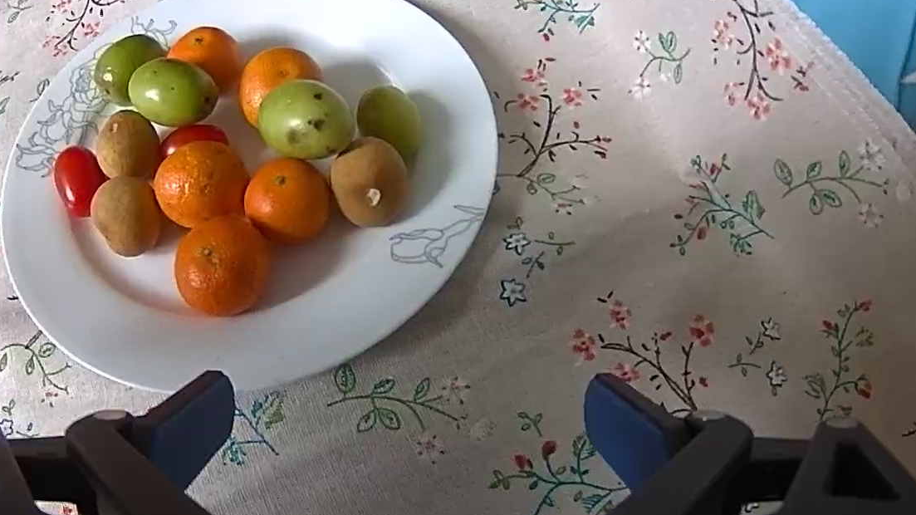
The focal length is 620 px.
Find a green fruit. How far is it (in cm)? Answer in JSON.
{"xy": [303, 117], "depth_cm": 19.6}
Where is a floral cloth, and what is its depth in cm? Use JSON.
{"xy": [714, 218], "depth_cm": 22.8}
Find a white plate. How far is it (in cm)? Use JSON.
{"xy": [345, 290], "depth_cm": 20.5}
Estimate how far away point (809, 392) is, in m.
0.189
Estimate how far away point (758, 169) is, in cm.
20.2
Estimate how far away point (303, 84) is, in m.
0.202
